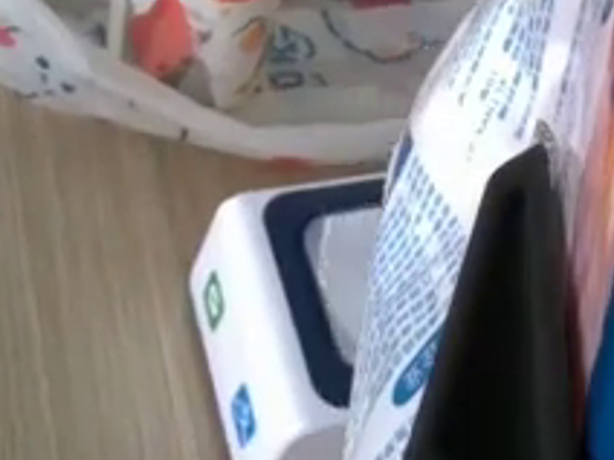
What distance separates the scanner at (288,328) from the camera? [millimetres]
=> About 310 millimetres
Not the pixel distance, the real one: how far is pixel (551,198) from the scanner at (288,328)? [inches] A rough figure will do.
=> About 9 inches
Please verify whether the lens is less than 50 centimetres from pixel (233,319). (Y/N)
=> Y
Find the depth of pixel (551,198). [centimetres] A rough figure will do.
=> About 9 centimetres
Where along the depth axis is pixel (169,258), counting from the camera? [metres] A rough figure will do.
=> About 0.39 metres
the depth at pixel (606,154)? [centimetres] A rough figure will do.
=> About 8 centimetres
